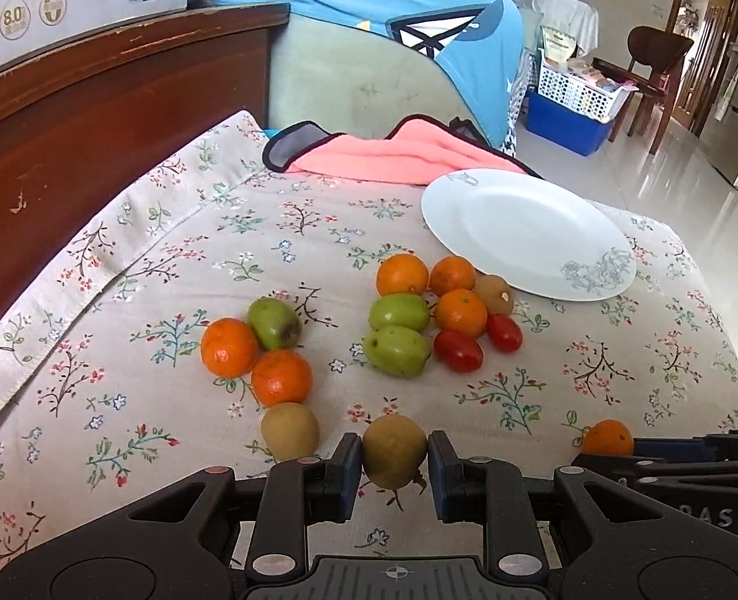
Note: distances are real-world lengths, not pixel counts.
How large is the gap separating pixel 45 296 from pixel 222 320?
14.8cm

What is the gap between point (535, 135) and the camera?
170.2 cm

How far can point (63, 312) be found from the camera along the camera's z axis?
237 millimetres

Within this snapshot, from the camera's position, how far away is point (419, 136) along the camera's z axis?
443 mm

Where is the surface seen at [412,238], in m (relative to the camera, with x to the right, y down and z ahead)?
(0.035, -0.051, 0.343)

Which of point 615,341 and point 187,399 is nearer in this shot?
point 187,399

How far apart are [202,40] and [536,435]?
44.7 centimetres

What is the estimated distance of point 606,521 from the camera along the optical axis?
0.200ft

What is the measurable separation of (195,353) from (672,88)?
2700 mm

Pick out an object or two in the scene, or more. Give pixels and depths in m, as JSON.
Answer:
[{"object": "empty white plate", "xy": [527, 234], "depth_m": 0.360}, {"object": "floral tablecloth", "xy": [132, 266], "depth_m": 0.293}]

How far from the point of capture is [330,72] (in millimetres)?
488

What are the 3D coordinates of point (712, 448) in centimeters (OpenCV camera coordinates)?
(16.8, 6.8, 14.5)

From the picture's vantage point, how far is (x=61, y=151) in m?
0.24

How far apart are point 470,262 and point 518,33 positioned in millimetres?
335

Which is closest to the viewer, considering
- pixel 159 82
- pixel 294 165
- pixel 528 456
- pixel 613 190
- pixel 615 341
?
pixel 528 456

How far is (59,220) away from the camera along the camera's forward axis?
260 mm

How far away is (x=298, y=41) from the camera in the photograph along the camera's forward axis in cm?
47.2

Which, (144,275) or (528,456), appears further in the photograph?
(144,275)
